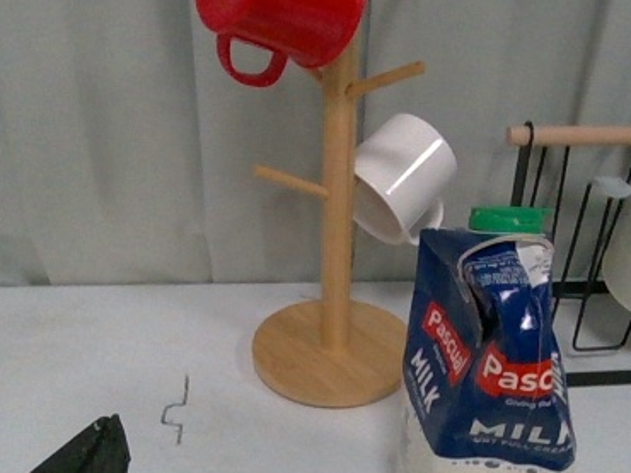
Operator: If the green cap at pixel (x=490, y=219) started tipping sideways toward the wooden mug tree, which side of the green cap at pixel (x=490, y=219), right or left as the camera sees it, would need a brace?
Robot: Left.
Operator: After rotating the image 180 degrees, does the wooden mug tree appear to the left of the green cap at pixel (x=490, y=219)?
Robot: No.
Operator: Assuming the wooden mug tree and the green cap at pixel (x=490, y=219) were identical in real size, which would cover more pixels, the green cap at pixel (x=490, y=219) or the wooden mug tree?
Robot: The green cap.
